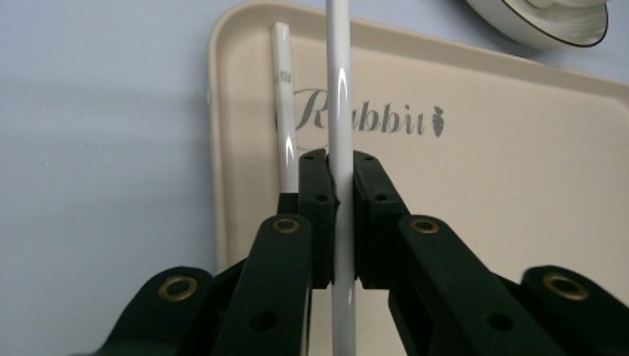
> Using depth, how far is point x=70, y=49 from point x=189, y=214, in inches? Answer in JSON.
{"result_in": 3}
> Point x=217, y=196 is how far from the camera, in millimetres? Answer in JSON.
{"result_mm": 108}
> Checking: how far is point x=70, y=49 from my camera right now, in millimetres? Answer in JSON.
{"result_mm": 116}
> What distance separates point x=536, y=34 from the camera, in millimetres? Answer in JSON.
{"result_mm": 211}
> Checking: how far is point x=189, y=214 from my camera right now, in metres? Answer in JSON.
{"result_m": 0.12}
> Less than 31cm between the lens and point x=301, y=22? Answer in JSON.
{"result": true}
